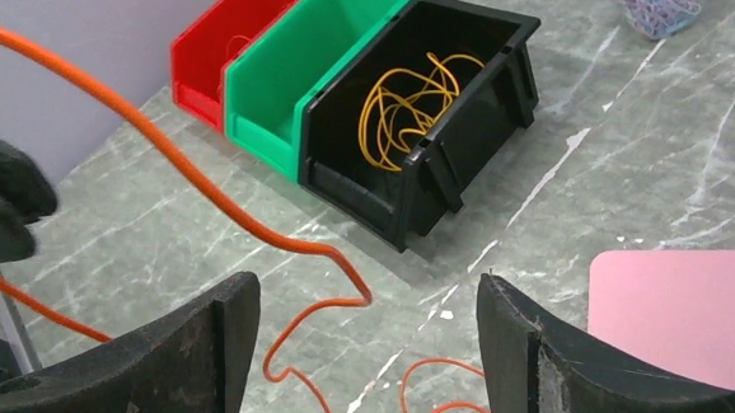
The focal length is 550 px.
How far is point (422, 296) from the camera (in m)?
0.383
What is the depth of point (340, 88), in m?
0.424
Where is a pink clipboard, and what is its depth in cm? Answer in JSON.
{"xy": [724, 317], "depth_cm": 30.1}
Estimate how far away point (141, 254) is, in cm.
52.3
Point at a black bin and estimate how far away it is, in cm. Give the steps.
Location: (402, 200)
Endpoints: (341, 208), (506, 11)
Span in pixels = √((506 − 341)² + (208 − 11)²) = 257 px
Real span ≈ 18.5 cm
Distance = focal length × real span / span in pixels = 550 × 18.5 / 257 = 39.6 cm
